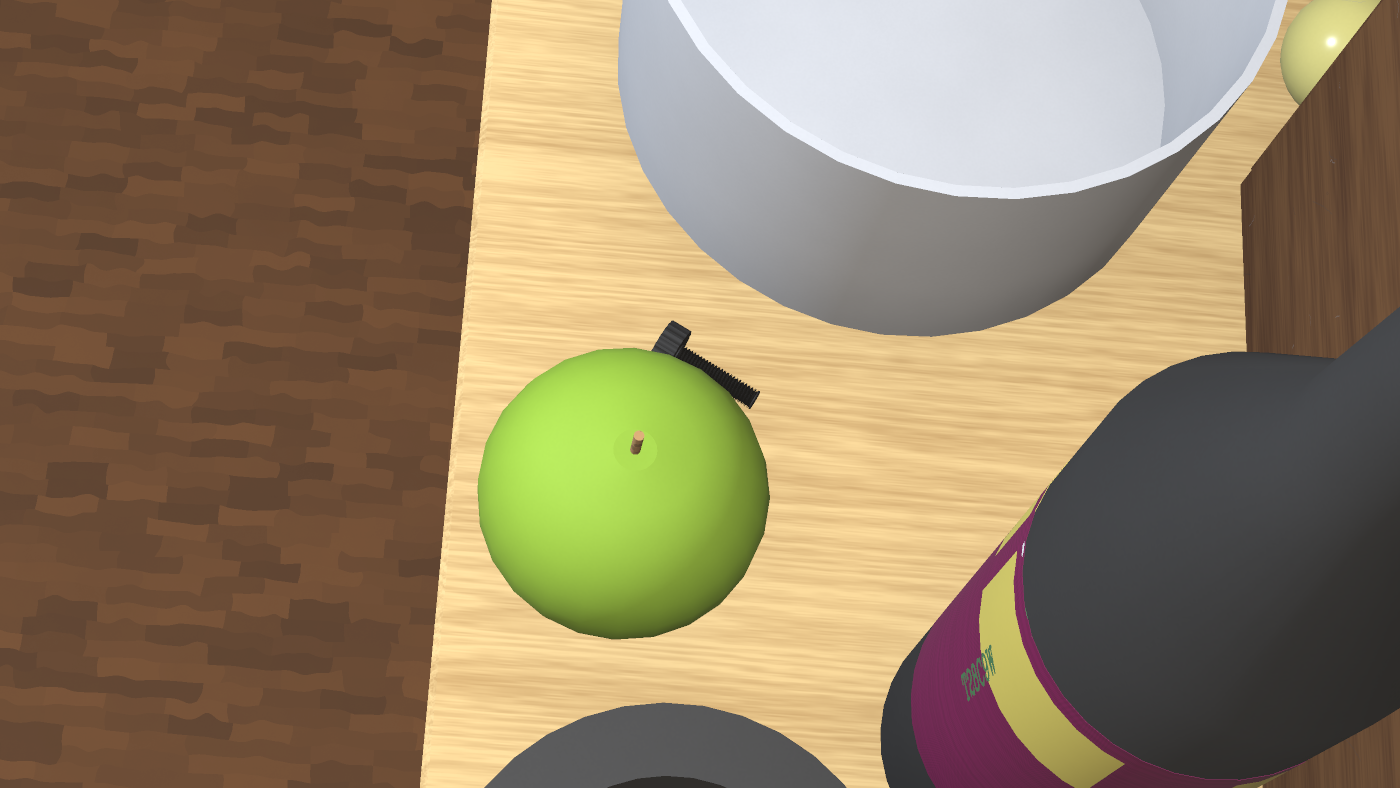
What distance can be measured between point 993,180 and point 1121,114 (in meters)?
0.046

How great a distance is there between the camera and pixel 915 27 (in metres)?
0.659

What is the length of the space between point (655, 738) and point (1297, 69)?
0.913ft

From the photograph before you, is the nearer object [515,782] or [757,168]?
[515,782]

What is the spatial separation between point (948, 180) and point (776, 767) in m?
0.194

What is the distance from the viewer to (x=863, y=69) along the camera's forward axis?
0.652m

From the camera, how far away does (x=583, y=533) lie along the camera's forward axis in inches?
20.95

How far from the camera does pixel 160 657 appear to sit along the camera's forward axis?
1.241 metres

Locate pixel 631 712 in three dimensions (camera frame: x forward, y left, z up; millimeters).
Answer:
(532, 16, -76)

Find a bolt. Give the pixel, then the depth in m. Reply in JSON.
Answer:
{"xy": [676, 347], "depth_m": 0.603}

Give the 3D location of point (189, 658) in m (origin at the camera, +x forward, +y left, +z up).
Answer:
(1.242, 0.283, -0.147)

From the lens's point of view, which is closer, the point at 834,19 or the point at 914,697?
the point at 914,697

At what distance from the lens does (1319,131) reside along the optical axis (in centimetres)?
59.6

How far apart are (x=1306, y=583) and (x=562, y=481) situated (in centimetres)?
20.9

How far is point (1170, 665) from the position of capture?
399 millimetres

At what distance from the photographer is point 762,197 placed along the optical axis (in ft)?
1.890

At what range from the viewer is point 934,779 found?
0.541m

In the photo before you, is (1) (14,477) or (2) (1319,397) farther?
(1) (14,477)
